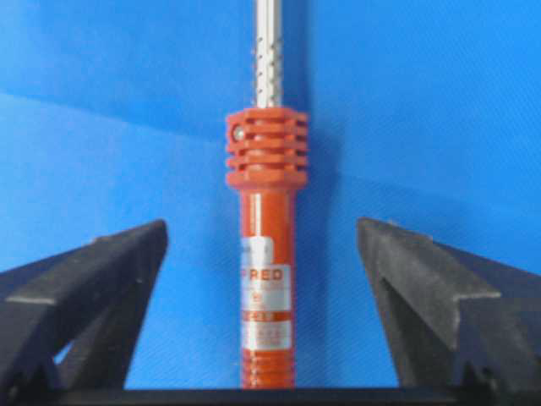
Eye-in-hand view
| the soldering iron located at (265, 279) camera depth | 15 cm. |
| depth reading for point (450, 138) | 17 cm. |
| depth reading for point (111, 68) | 18 cm. |
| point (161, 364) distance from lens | 18 cm. |
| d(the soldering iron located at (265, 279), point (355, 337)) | 4 cm. |
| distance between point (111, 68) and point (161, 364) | 10 cm. |
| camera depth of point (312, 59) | 17 cm. |
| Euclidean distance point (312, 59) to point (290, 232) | 6 cm. |
